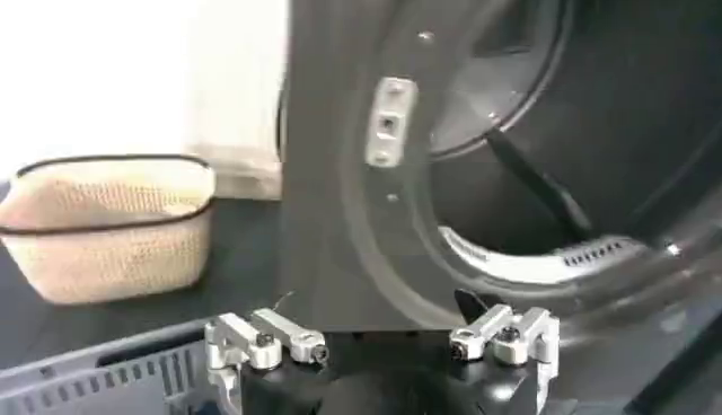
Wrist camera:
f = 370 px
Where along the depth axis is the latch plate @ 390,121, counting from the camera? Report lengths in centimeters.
32 cm

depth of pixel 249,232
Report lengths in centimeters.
108 cm

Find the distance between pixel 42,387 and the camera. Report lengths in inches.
17 in

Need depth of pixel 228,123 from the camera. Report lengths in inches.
43 in

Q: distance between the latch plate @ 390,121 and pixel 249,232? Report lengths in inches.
33 in

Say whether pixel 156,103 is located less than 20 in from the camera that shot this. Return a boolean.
False

